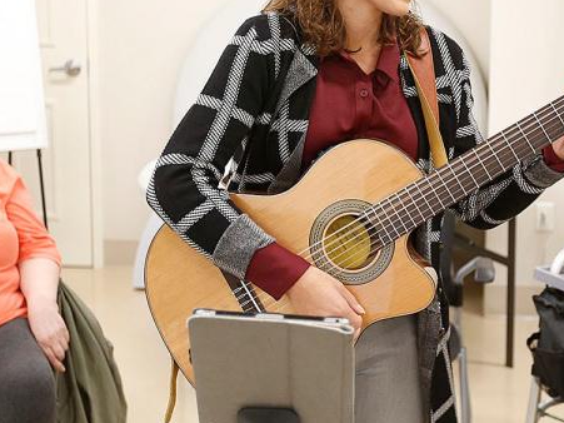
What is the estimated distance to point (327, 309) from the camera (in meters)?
1.52

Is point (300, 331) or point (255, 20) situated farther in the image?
point (255, 20)

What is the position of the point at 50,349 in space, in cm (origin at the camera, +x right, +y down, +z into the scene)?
(-51, 30, 251)

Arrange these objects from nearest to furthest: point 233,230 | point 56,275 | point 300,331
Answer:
point 300,331 → point 233,230 → point 56,275

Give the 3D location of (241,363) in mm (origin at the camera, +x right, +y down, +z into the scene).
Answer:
(-35, 136, 1012)

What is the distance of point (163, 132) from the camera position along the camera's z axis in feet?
17.4

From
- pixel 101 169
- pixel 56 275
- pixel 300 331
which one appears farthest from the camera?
pixel 101 169

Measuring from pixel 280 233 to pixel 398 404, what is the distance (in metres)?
0.30

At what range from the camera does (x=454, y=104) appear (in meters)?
1.65

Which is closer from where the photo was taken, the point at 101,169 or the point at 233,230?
the point at 233,230

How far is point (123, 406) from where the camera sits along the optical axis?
267cm

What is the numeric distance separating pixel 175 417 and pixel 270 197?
6.63 feet

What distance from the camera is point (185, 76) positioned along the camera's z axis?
4970 millimetres

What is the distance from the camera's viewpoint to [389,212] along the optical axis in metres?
1.60

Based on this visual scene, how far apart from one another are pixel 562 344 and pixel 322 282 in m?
0.84

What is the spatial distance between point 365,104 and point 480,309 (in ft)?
10.3

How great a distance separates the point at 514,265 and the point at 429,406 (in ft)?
7.56

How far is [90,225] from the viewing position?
211 inches

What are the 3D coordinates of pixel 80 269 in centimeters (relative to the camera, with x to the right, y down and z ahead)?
(-95, 27, 538)

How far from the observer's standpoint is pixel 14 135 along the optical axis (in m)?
4.25

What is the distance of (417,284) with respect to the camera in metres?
1.60

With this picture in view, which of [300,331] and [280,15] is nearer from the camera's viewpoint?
[300,331]

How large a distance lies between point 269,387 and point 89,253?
447 centimetres
